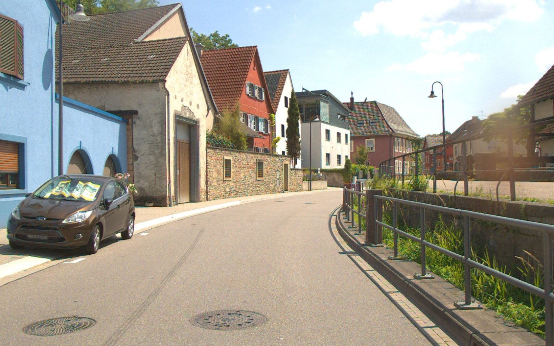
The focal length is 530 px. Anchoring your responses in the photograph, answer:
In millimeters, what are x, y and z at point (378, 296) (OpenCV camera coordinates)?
(1315, 1527, 6892)

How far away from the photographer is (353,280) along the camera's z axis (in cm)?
795

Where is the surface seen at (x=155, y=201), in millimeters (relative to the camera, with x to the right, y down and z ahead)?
(-5553, 1229, 24246)

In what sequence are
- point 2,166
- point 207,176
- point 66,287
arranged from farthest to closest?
point 207,176
point 2,166
point 66,287

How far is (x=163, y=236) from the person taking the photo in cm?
1361

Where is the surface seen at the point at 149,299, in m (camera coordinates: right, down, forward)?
(-1.60, 1.51, 6.67)

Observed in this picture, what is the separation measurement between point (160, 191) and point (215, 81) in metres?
20.4

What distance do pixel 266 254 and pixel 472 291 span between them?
4.86 m

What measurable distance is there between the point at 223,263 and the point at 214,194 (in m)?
21.3

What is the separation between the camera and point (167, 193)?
79.6ft

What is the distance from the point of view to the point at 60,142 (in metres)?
16.7

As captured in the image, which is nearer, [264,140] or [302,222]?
[302,222]

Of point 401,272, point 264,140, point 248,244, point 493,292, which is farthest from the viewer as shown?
point 264,140

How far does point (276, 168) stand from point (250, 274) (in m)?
32.9

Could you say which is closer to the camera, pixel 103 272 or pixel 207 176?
pixel 103 272

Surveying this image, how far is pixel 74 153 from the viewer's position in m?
18.5

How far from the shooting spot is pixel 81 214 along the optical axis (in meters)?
10.9

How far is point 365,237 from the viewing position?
12247mm

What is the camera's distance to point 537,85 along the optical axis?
29.1 meters

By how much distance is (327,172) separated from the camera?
61598 mm

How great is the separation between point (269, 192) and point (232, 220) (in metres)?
21.4

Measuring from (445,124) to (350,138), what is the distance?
157ft
